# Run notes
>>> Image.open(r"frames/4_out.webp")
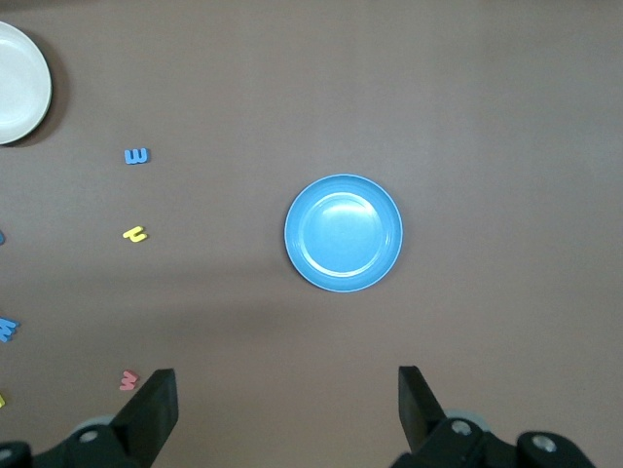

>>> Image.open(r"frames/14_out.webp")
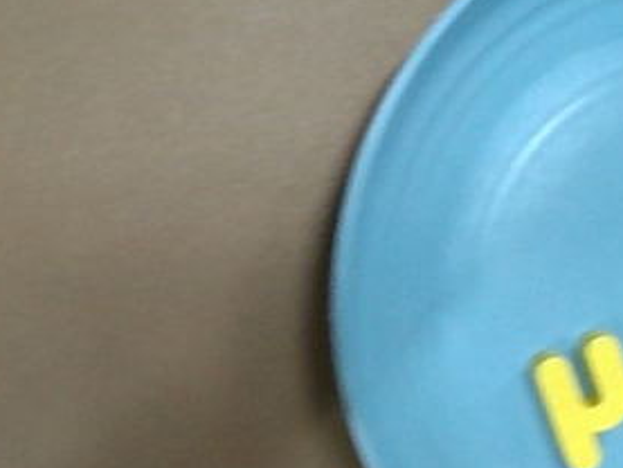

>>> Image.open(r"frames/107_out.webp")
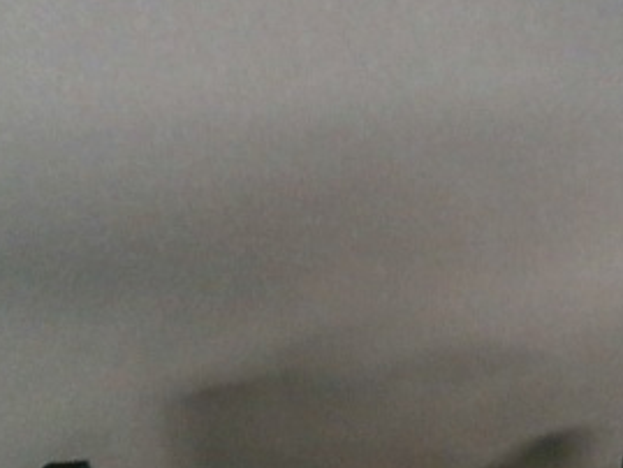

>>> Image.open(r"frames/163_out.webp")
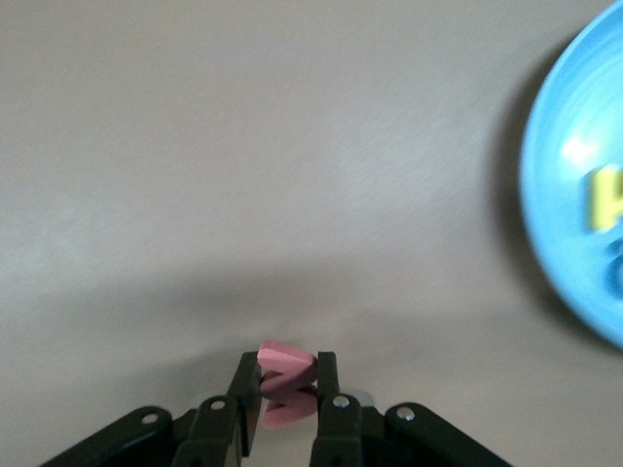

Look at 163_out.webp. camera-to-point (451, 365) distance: 0.212 metres
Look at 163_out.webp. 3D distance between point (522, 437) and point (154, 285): 0.227 metres
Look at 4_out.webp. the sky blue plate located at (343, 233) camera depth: 0.648 metres
